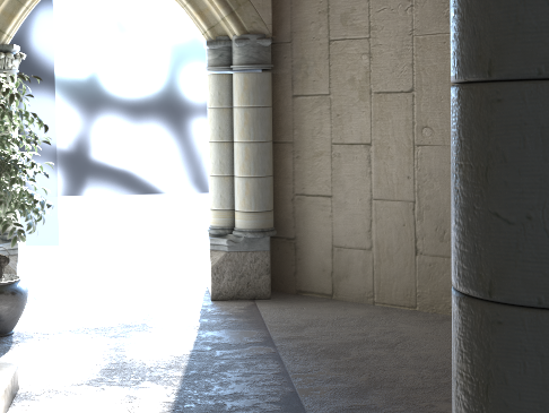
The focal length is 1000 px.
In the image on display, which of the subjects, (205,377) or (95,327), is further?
(95,327)

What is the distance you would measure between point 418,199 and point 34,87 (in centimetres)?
366

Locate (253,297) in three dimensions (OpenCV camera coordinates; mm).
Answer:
(-144, 602, 6730)

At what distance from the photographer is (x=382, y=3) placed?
6.32 meters

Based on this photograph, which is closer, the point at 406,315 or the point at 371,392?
the point at 371,392

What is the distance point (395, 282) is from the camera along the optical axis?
644 cm

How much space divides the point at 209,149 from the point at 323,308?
1343mm

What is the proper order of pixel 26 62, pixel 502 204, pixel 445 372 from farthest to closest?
pixel 26 62 → pixel 445 372 → pixel 502 204

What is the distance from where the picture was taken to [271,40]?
6581 millimetres

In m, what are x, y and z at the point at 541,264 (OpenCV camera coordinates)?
(0.27, 0.06, 1.04)

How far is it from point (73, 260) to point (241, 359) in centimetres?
375

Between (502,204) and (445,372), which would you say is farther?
(445,372)

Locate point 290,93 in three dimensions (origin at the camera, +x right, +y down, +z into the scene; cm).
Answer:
(11, -77, 682)

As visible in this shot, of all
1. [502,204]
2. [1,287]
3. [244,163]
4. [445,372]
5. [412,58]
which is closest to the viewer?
[502,204]

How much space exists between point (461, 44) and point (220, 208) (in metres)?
5.76

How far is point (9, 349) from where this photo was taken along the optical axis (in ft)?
17.6

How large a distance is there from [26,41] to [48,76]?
1.13 feet

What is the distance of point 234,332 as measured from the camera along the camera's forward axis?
576 cm

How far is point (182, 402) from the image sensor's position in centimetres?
438

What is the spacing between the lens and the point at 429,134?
6194 mm

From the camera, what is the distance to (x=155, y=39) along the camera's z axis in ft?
27.4

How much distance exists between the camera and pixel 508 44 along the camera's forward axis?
3.41 feet

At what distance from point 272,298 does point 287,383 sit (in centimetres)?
211
